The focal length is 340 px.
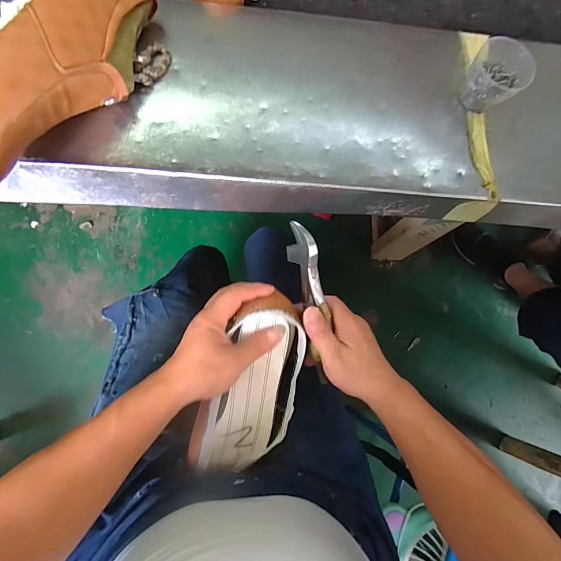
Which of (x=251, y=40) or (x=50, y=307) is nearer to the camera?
(x=251, y=40)

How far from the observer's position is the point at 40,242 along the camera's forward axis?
1016 mm

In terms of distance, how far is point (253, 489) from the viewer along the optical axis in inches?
16.64

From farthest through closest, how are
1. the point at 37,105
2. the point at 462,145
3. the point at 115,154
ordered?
the point at 462,145 → the point at 115,154 → the point at 37,105

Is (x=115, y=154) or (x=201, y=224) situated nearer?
(x=115, y=154)

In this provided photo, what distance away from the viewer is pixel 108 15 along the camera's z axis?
1.048 feet

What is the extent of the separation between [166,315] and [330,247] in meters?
0.65

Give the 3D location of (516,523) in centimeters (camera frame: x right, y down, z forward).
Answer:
(20.4, 21.0, 29.2)

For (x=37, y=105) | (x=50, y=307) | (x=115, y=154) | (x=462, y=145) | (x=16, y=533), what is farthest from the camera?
(x=50, y=307)

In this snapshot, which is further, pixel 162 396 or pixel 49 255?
pixel 49 255

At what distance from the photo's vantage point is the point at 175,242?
104.2cm

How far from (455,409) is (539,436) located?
0.26m

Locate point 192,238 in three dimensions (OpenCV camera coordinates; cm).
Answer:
(-27.4, -13.0, 105.0)

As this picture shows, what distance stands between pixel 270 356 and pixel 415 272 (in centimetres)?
84.8

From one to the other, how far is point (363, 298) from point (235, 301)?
77.9 cm

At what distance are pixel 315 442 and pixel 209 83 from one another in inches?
18.02

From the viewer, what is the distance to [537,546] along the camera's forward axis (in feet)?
0.92

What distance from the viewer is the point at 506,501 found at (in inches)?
11.81

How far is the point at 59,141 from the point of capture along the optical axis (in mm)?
346

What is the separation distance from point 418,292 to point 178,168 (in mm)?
918

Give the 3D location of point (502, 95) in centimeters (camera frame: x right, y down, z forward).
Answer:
(24.9, -20.7, 37.8)

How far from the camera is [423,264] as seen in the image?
3.544ft

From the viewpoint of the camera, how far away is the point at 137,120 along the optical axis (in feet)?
1.20
